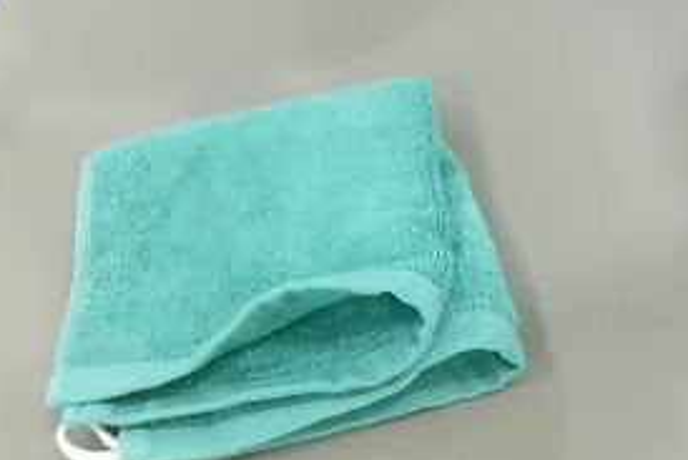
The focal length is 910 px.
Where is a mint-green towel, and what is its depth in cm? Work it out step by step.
Position in the image: (287, 277)
Edges: (63, 328), (482, 223)
Apparent size = √((482 − 63)² + (328 − 223)²) = 432 px
Physical size ≈ 18.9 cm
Distance from the camera = focal length × physical size / apparent size = 910 × 18.9 / 432 = 39.8 cm
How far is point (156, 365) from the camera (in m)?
0.359
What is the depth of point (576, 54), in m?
0.475
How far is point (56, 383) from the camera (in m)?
0.358
